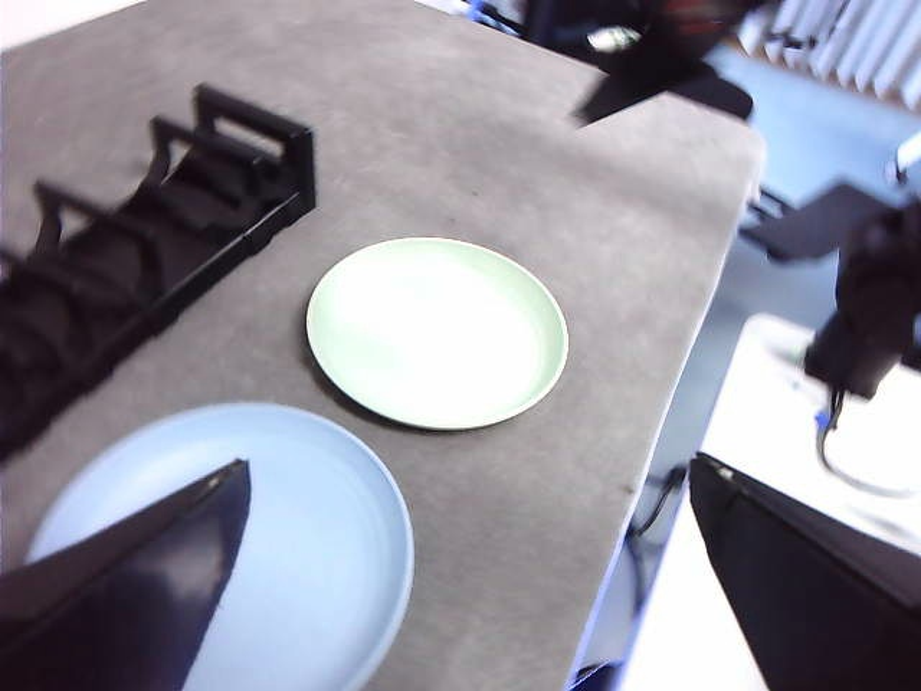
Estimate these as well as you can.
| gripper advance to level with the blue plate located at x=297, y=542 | 209 millimeters |
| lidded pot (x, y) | no lidded pot in view |
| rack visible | YES |
